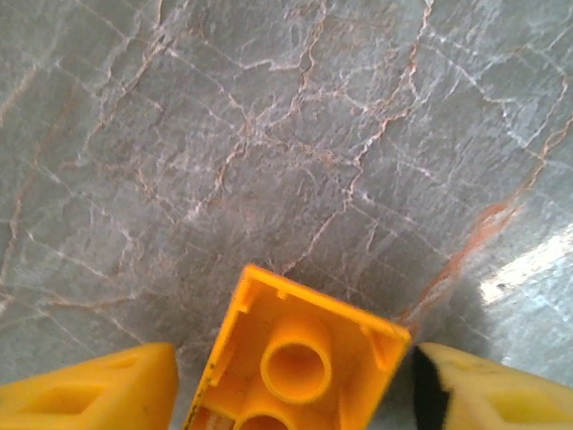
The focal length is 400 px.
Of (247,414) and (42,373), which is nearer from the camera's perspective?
(247,414)

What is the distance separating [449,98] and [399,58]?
14mm

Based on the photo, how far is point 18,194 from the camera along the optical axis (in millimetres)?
98

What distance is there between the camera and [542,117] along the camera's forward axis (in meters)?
0.08

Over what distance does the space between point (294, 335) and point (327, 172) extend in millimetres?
37

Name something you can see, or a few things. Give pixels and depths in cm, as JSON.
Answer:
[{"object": "orange-yellow brick", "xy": [298, 372], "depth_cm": 8.0}, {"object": "marbled table", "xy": [268, 130], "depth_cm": 9.0}]

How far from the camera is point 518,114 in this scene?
8.5 centimetres

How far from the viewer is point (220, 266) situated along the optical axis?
0.10 meters

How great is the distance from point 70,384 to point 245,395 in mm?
34

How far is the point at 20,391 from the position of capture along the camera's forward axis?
0.230 ft

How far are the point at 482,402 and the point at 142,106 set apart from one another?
0.09 metres

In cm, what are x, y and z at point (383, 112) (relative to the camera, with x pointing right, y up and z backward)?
(2.1, 2.3, -8.7)

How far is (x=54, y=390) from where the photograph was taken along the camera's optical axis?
0.07 meters

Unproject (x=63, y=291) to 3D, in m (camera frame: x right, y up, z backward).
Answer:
(-0.057, -0.020, -0.100)

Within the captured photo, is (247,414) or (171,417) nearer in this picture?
(247,414)

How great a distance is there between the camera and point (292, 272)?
94mm

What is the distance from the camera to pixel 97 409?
0.06m
